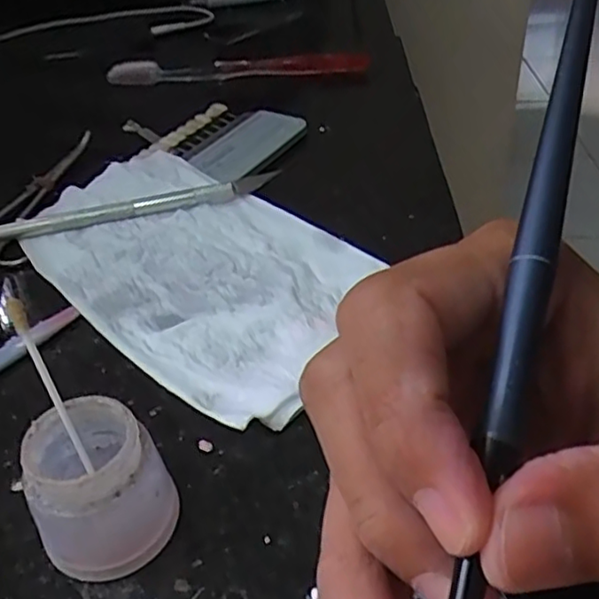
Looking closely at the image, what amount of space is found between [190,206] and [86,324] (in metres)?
0.09

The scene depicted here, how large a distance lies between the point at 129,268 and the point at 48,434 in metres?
0.12

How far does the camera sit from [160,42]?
1.948ft

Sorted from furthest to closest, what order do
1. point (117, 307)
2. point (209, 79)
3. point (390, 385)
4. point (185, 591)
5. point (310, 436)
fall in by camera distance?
point (209, 79), point (117, 307), point (310, 436), point (185, 591), point (390, 385)

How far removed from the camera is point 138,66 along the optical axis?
0.47 metres

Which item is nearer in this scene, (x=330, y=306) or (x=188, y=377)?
(x=188, y=377)

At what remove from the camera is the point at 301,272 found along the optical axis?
28.0cm

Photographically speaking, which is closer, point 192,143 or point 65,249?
point 65,249

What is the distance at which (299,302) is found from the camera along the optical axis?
10.46 inches

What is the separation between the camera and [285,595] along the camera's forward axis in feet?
0.58

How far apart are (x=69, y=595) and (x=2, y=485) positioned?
0.05 metres

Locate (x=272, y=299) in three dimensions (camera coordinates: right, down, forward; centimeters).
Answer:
(-1.1, 0.0, 26.7)

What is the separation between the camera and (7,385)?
0.798ft

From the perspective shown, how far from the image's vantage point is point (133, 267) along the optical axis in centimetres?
29.3

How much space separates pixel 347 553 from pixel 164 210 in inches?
8.98

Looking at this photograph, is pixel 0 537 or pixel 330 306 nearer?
pixel 0 537

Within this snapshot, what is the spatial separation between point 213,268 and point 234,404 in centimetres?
8.6

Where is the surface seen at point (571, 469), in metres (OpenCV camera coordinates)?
(0.044, 0.027, 0.104)

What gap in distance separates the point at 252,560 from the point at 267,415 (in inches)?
1.87

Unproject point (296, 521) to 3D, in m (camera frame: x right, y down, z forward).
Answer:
(-0.001, 0.067, 0.193)

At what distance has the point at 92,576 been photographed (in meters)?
0.18

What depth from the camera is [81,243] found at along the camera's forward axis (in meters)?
0.30

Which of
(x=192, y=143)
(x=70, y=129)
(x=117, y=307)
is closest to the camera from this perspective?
(x=117, y=307)
